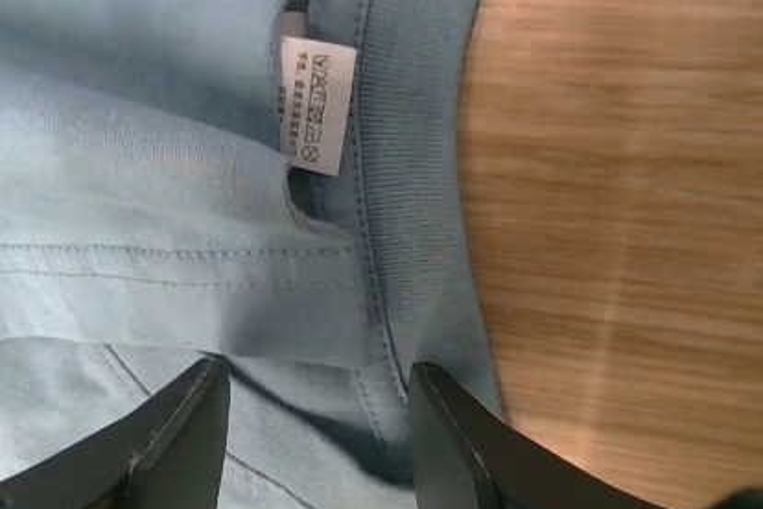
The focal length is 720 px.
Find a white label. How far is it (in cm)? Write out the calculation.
Position in the image: (317, 67)
Opposite edges: (304, 169), (320, 41)
Apparent size = sqrt((320 - 304)^2 + (169 - 41)^2) = 129 px
Physical size ≈ 2.3 cm
Depth = focal length * physical size / apparent size = 720 * 2.3 / 129 = 12.8 cm
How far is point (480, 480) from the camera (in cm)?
8.5
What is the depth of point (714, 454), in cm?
13.8
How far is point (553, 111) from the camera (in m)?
0.123
